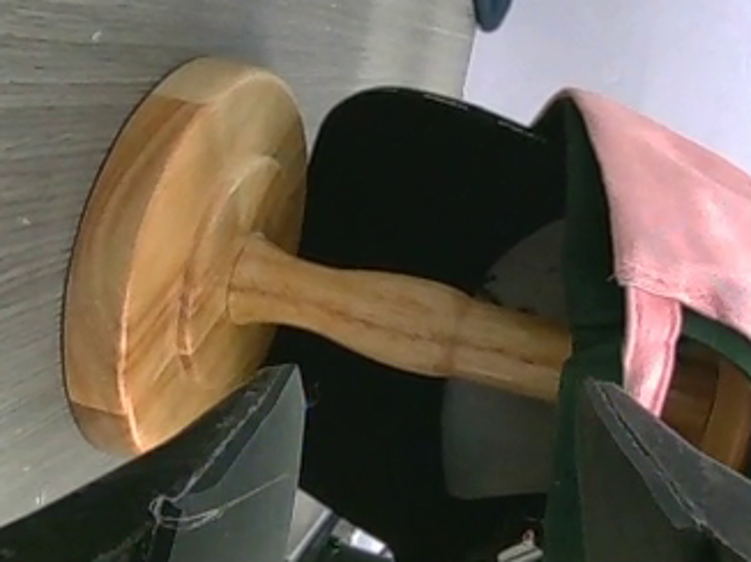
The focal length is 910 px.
Q1. Where in the image can you see a wooden stand?
A1. (173, 268)

